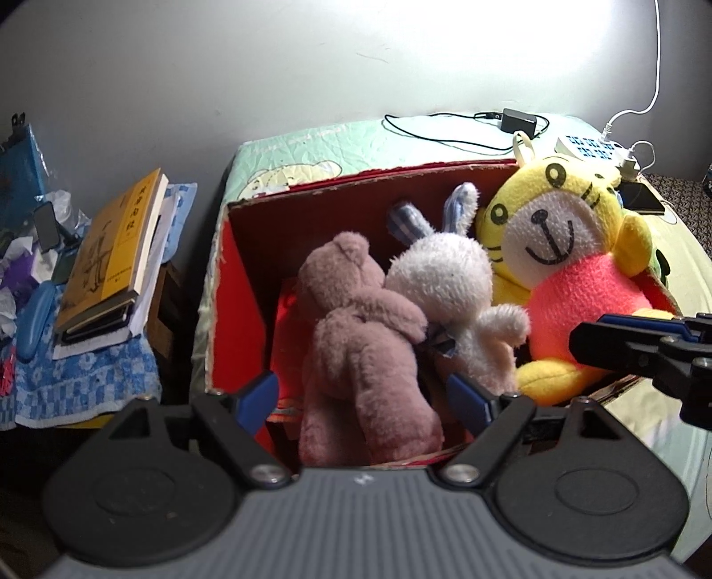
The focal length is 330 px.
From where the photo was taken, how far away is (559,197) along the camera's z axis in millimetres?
187

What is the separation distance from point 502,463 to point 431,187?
0.217m

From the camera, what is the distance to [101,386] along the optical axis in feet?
0.942

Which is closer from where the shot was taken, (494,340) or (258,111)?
(494,340)

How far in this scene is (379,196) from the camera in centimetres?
24.0

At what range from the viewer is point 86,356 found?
0.307 m

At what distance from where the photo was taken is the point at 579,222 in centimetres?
18.0

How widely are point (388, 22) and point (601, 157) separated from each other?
425mm

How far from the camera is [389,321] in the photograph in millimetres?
176

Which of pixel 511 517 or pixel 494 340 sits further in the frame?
pixel 494 340

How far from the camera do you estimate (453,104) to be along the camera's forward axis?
1.817 ft

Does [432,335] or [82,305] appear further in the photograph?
[82,305]

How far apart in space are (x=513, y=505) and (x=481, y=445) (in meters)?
0.022

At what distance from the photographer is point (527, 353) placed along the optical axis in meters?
0.219

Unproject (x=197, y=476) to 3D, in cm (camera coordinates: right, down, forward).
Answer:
(-3.5, 3.7, 5.4)

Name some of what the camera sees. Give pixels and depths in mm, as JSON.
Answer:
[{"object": "red cardboard box", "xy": [240, 285], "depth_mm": 227}, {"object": "yellow tiger", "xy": [574, 249], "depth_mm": 182}, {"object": "wall", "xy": [556, 53], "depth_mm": 457}, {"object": "pink bear", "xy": [365, 348], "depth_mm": 166}, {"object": "white rabbit", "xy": [450, 290], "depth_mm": 184}]

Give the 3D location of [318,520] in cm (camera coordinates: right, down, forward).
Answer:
(-0.8, 3.7, 4.5)

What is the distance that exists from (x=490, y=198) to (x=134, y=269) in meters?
0.384
